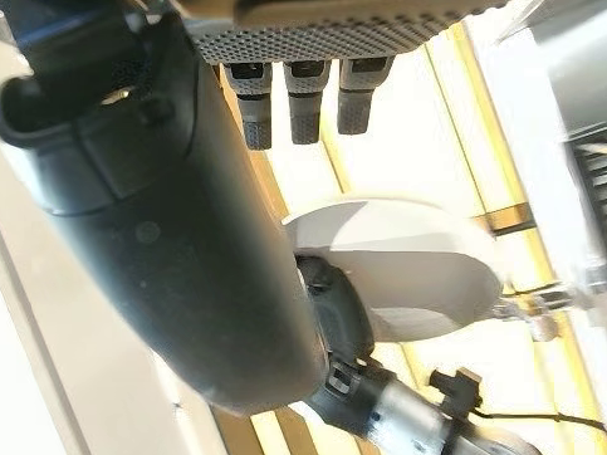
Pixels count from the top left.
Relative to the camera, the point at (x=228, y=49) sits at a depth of 8.2 centimeters.
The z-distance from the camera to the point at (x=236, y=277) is 6.7 centimeters.
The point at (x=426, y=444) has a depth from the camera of 30.5 centimeters.
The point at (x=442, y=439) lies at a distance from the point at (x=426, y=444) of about 1.4 centimeters.
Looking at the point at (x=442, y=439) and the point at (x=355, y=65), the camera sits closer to the point at (x=355, y=65).
